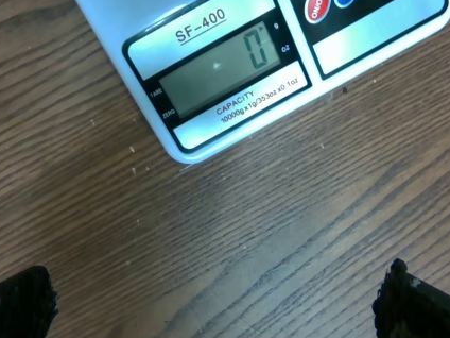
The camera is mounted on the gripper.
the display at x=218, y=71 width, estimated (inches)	0.8
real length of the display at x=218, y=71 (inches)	2.0
